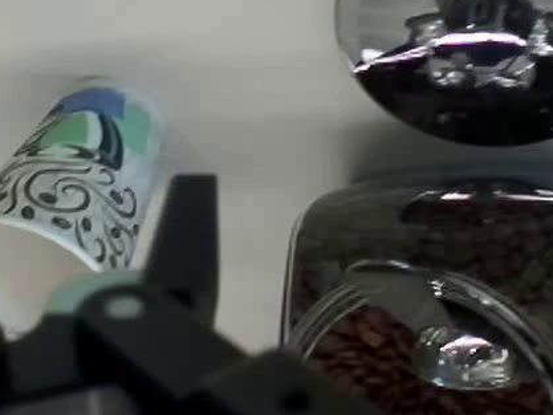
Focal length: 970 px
3D distance between point (373,210) and point (122,44) (cm):
15
nearer to lens (point (157,56) / point (472,333)):
point (472,333)
camera depth of point (373,210) (cm):
43
3D distance between point (472,333) and point (196,338) (cm):
29
